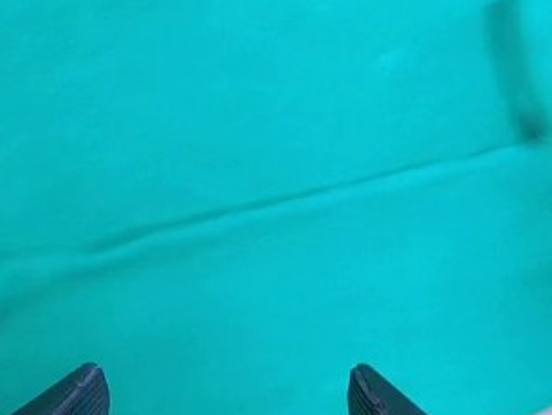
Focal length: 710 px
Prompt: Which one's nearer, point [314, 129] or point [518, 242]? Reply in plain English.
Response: Of point [314, 129] and point [518, 242], the one in front from the camera's view is point [314, 129].

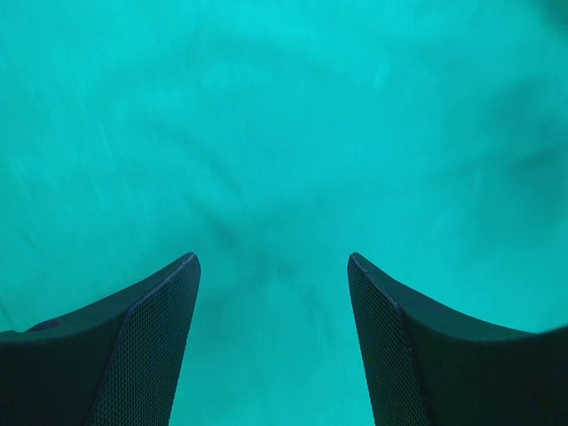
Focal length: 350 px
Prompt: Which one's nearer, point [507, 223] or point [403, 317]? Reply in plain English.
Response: Of point [507, 223] and point [403, 317], the one in front from the camera's view is point [403, 317].

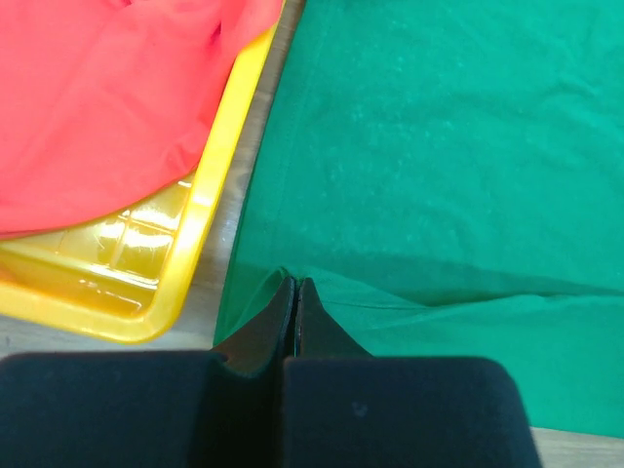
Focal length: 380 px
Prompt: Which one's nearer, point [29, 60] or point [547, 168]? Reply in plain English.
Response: Of point [29, 60] and point [547, 168], the one in front from the camera's view is point [29, 60].

